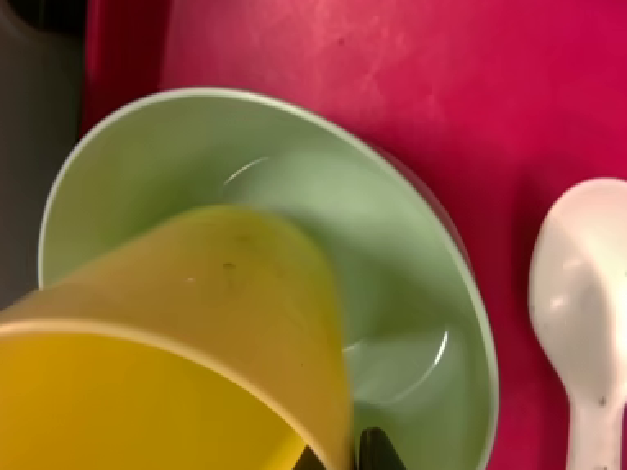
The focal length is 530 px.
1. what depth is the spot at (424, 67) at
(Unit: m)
about 0.131 meters
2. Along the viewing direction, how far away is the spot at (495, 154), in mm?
about 129 millimeters
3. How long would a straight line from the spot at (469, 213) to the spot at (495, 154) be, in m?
about 0.016 meters
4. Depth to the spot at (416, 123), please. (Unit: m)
about 0.136 meters
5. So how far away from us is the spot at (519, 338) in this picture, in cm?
about 13.9 centimeters
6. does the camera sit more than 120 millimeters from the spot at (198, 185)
yes
